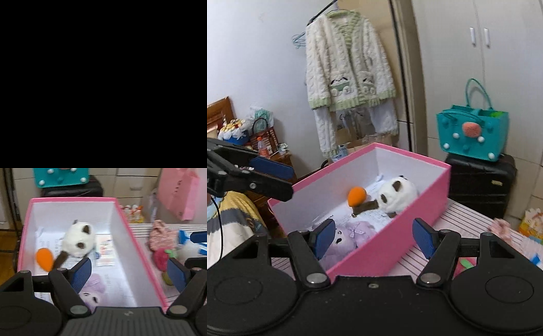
does the camera sit more than 200 centimetres from the hanging pink paper bag located at x=177, y=192
Reply YES or NO.
NO

Say how far the pale ribbed table located at x=182, y=226 is from pixel x=103, y=209. I need it in centimetres.
30.5 centimetres

does pixel x=166, y=281 sit further than 80 centimetres away from the lens
Reply YES or NO.
NO

distance camera pixel x=176, y=220
I need it in centimetres.
98.7 centimetres

Camera-to-long box located at x=143, y=263 range? I need it in centimetres.
28.1 centimetres

Tell me the distance from the viewpoint to the teal felt bag located at x=60, y=170. I need it in centimetres.
77.1 centimetres

How far off is pixel x=176, y=220 from the hanging pink paper bag located at x=177, y=192? I need it in centimetres.
19.9 centimetres

